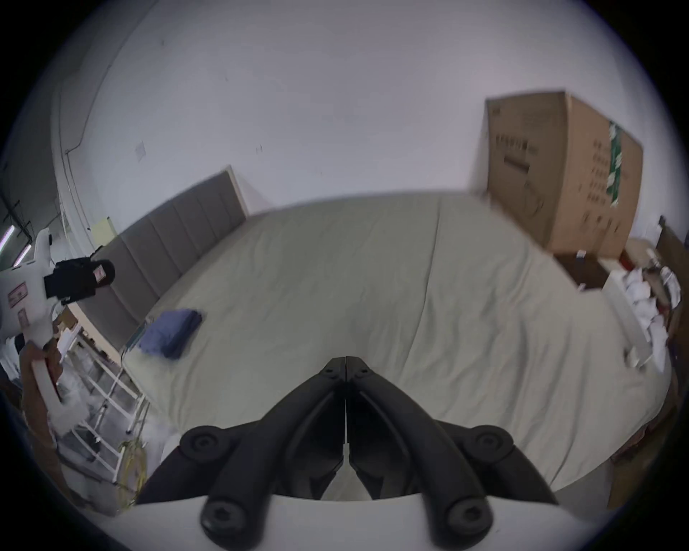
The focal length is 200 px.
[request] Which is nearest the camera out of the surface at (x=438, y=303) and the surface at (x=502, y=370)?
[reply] The surface at (x=502, y=370).
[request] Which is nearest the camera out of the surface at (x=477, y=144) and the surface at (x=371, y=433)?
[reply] The surface at (x=371, y=433).
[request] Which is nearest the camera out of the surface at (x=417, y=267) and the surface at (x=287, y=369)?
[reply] The surface at (x=287, y=369).
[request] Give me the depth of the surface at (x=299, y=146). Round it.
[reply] 0.96 metres.
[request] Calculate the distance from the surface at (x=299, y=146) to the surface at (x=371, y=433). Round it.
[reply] 1.21 metres.
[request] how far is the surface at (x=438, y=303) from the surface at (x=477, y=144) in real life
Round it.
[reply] 0.92 metres.
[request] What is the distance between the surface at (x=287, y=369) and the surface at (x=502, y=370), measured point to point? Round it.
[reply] 0.39 metres.
